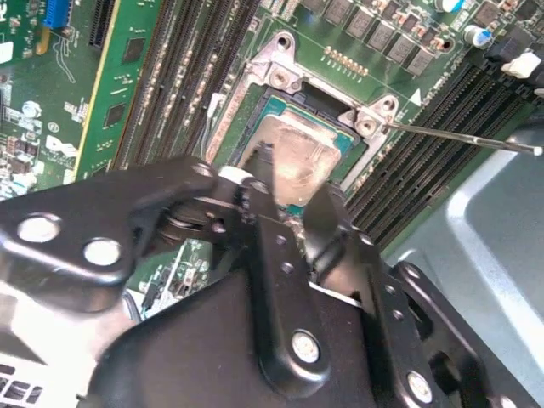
- Let me check the distance from the cpu @ (297,153) to the surface at (506,229). Measure in m. Just the number.
= 0.102
- I'd like the distance from the camera to the surface at (19,153). Measure in m. Just the number.
= 0.175
- How far does the cpu @ (297,153) lie from the point of view of this shot, in m? Just the number.
= 0.163
- Measure how far the surface at (271,48) and the surface at (462,98) are from each other. Measure in m. Just the number.
= 0.090
- Let me know the depth of the surface at (506,229). Measure in m. Just the number.
= 0.153
- What's the 3D distance the surface at (251,108) to the surface at (494,172), in m? Just the number.
= 0.127
- Is the surface at (271,48) more than 0.063 m from where the picture was taken? True or false?
= True
